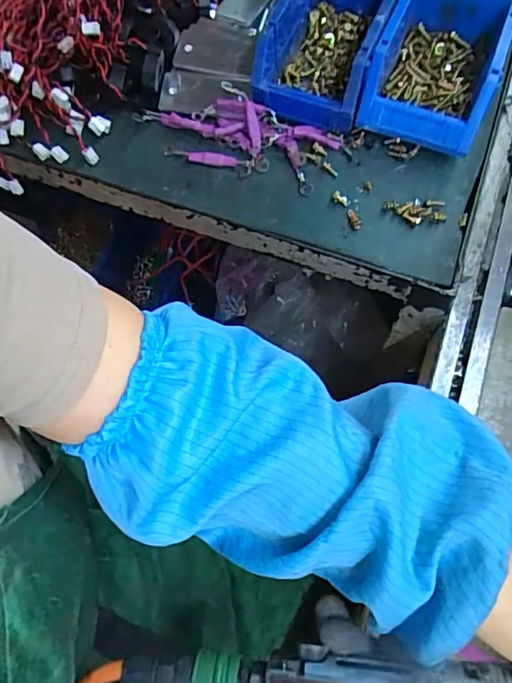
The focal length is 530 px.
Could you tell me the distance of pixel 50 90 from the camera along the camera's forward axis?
47.8 centimetres

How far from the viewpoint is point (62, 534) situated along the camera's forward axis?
258 mm

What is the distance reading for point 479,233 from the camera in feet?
1.576

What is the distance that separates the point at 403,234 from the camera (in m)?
0.465

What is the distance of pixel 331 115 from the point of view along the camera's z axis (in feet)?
1.562

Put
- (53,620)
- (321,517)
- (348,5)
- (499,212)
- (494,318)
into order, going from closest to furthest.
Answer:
(53,620), (321,517), (494,318), (499,212), (348,5)

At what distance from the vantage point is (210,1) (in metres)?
0.521

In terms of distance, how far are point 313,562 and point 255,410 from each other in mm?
80

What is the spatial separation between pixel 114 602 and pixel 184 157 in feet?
1.240

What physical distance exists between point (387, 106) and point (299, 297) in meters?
0.295

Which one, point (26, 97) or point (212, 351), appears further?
point (26, 97)

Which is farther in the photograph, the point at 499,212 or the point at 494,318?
the point at 499,212

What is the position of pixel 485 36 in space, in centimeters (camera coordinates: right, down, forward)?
(22.4, -29.8, 50.0)

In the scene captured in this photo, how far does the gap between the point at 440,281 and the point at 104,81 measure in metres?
0.358

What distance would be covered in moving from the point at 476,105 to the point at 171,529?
1.388ft

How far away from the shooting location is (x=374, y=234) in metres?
0.465

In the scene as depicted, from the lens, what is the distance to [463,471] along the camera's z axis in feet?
0.897

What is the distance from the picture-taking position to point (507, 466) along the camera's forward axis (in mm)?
263

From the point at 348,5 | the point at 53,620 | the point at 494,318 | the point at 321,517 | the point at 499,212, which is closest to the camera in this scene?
the point at 53,620

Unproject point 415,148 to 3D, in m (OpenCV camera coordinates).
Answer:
(0.151, -0.182, 0.489)

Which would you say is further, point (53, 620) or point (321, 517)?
point (321, 517)

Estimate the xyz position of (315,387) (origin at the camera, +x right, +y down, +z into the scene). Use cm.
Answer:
(3.2, 2.4, 28.1)

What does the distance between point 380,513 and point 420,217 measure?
30.4 cm
